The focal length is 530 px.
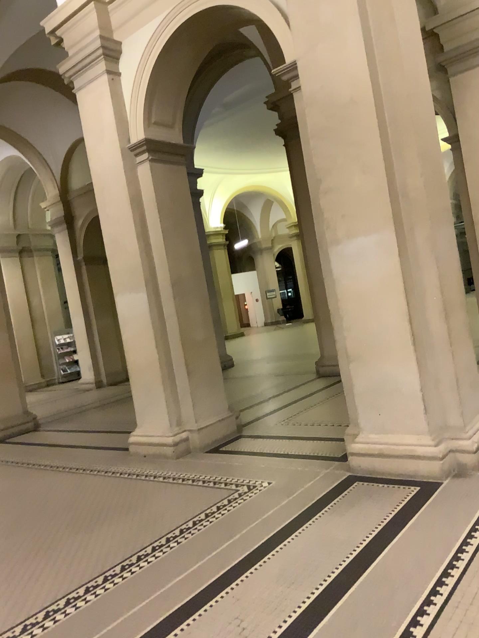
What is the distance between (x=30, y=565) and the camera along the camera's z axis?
3354 millimetres

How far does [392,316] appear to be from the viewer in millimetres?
3787

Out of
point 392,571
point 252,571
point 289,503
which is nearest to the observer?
point 392,571

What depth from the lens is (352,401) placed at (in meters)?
4.11

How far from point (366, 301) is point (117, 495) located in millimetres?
2576

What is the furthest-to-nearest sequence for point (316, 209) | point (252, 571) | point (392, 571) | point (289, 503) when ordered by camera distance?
point (316, 209) → point (289, 503) → point (252, 571) → point (392, 571)

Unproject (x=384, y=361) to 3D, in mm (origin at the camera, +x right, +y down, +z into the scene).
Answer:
(1062, 360, 3873)

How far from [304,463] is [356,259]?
176cm

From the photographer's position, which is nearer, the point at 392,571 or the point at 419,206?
the point at 392,571

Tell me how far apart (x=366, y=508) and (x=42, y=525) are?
242 centimetres

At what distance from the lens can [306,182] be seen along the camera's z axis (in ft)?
13.5

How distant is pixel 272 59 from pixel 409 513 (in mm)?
3537

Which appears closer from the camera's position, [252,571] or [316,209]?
[252,571]

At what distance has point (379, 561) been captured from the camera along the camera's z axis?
269 cm

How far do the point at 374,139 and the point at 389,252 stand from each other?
2.59 ft

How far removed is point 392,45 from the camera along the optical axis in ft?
12.5

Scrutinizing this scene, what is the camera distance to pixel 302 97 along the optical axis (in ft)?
13.2

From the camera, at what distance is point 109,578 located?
3.02 m

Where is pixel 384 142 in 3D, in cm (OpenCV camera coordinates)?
(102, -119, 373)

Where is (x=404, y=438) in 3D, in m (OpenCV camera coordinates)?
(1.20, 0.92, 3.85)

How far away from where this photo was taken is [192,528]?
11.5ft

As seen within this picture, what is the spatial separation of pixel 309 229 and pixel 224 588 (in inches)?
107

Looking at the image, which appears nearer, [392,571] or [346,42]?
[392,571]
